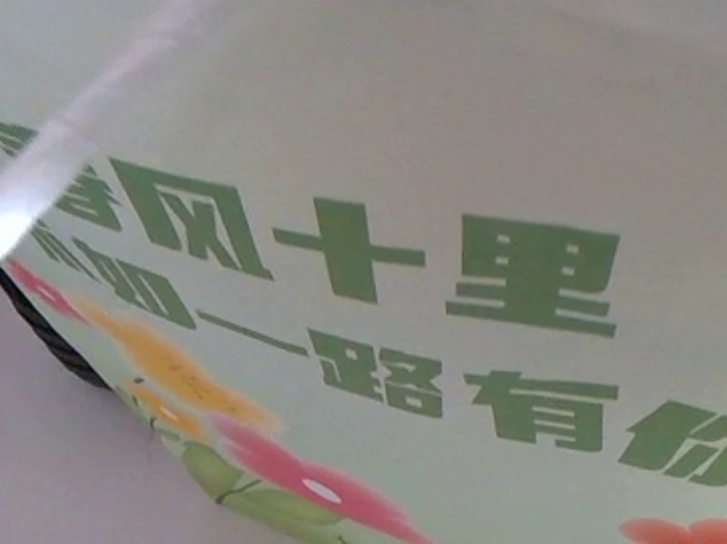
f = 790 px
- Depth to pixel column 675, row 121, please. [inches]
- Around 2.4 in
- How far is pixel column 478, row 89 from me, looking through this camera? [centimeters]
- Around 6.8 cm
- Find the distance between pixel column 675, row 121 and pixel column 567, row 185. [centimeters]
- Around 1.1 cm
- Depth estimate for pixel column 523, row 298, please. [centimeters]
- Around 8.9 cm
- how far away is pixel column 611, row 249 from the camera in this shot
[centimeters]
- Around 7.5 cm
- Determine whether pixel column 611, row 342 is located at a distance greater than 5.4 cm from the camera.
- Yes
